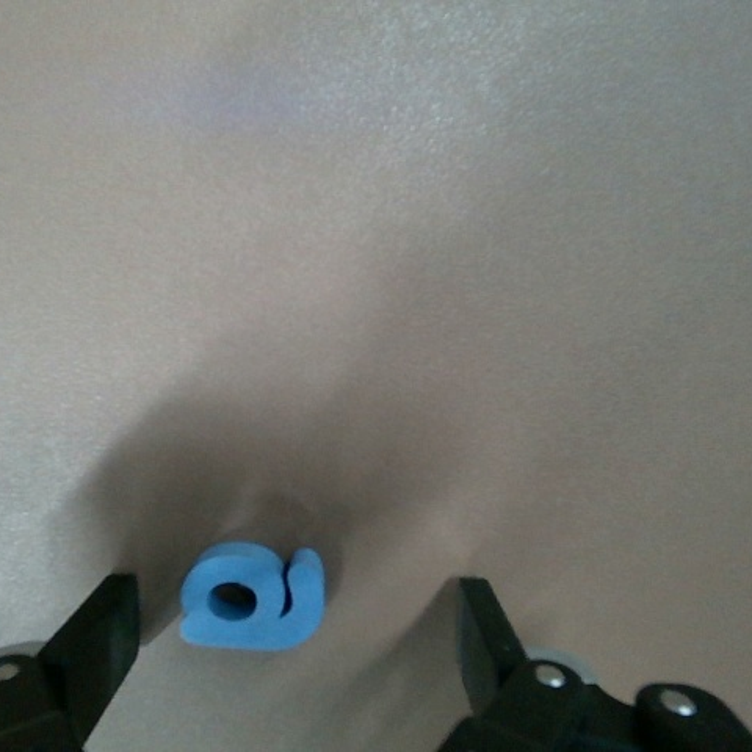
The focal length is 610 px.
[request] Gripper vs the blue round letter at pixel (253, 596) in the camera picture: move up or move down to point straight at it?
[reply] up
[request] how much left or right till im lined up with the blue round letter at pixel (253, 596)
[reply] left: 9mm
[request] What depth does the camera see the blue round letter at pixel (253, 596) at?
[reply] approx. 146mm
